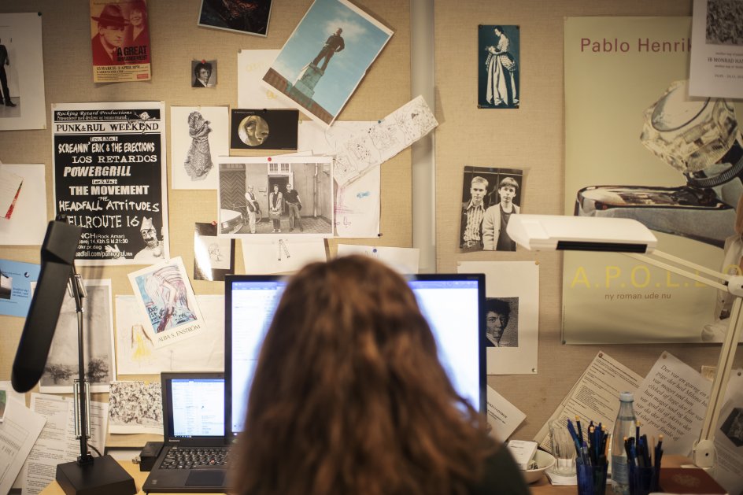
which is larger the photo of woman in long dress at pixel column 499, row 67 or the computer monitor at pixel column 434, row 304 The computer monitor.
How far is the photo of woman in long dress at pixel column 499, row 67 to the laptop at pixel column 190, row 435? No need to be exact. 1.1m.
